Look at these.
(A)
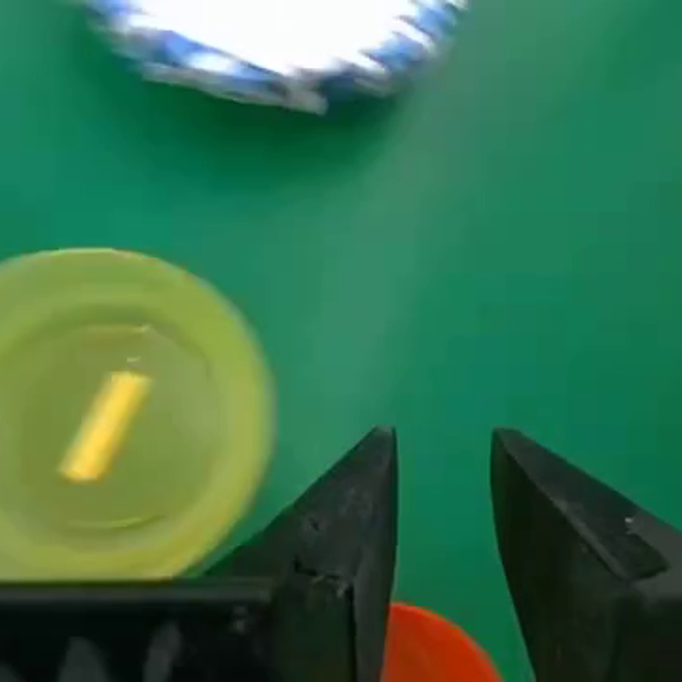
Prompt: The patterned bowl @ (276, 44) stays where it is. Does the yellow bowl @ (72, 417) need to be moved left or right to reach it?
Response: right

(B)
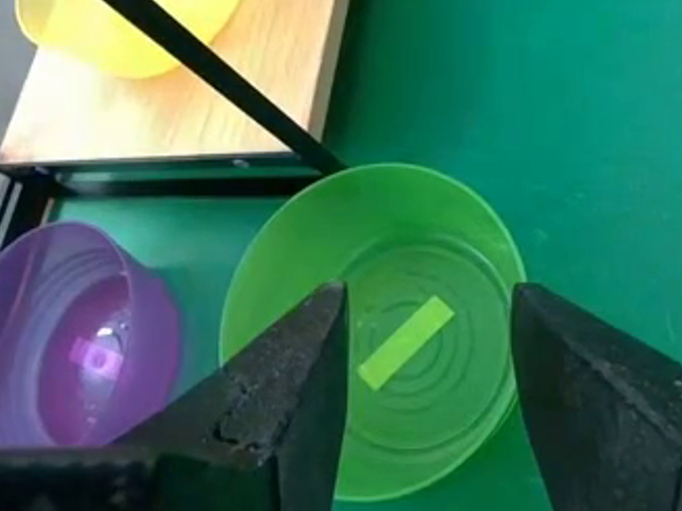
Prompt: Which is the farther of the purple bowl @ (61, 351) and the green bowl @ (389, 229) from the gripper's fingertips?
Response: purple bowl

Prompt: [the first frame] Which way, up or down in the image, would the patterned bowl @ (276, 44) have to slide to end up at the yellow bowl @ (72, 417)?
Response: down

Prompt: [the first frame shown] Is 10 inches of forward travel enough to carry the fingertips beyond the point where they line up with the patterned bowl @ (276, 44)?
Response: yes

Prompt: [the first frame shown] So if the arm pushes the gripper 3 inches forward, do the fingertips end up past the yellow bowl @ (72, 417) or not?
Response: no

